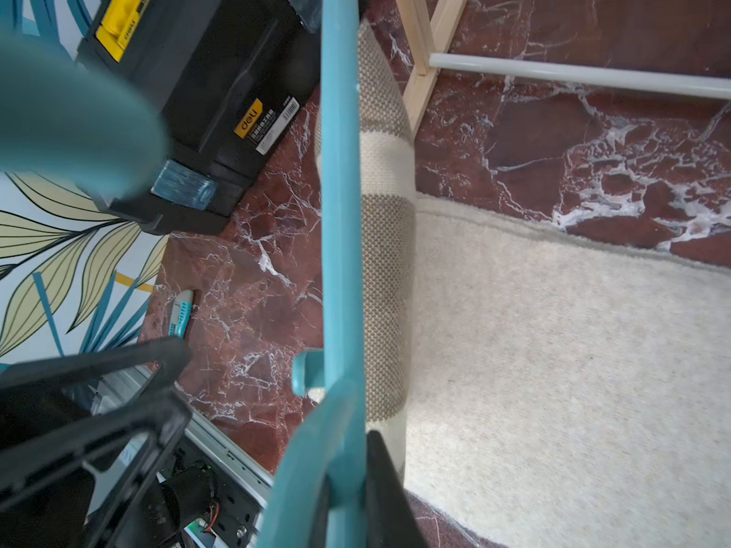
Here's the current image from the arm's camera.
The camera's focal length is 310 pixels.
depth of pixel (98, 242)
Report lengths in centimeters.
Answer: 49.7
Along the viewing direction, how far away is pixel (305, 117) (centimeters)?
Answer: 44.3
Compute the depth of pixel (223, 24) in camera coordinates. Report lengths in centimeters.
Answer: 30.1
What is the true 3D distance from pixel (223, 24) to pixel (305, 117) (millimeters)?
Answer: 155
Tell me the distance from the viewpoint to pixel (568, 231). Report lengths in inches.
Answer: 12.6
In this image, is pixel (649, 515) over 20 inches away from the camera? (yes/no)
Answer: no
